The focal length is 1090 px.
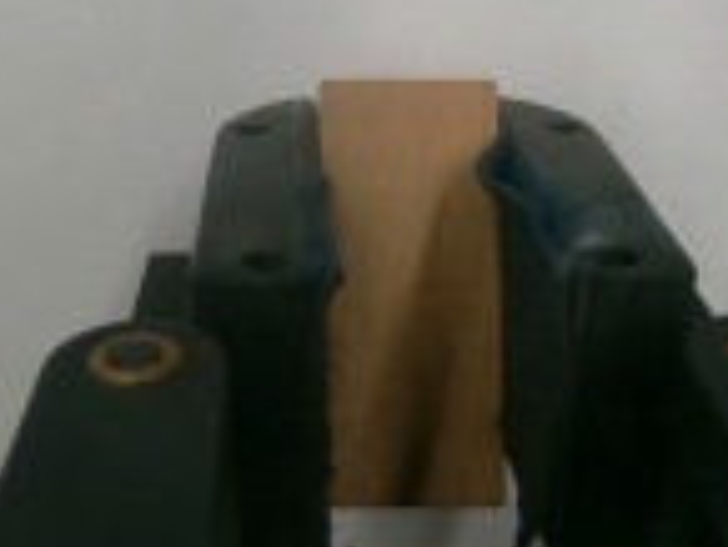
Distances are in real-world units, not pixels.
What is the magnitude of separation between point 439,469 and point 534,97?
0.04 meters

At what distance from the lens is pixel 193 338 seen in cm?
8.0

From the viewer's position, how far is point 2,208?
112 millimetres

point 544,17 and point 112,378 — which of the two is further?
point 544,17

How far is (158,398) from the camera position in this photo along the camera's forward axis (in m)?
0.07

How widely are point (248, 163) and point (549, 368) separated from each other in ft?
0.10

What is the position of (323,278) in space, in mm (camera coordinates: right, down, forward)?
(-3, 0, 83)

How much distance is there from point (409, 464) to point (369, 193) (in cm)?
2.5

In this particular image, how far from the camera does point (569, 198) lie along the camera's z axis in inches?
3.52

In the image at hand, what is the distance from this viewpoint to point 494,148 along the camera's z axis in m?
0.10

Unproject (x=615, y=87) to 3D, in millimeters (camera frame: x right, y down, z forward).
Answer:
(26, -20, 115)

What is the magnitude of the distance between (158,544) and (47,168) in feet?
0.20

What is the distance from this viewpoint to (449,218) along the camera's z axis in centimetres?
10.1

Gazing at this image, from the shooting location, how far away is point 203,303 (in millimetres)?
81

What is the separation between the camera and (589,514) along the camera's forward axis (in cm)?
8.7

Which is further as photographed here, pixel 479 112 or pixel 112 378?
pixel 479 112

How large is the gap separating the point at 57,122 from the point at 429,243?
4.2 centimetres

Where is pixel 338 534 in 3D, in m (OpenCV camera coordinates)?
(-0.003, 0.026, 0.108)

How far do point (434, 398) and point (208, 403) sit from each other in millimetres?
33

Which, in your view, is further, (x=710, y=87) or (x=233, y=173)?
(x=710, y=87)

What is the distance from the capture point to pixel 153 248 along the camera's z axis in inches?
4.42
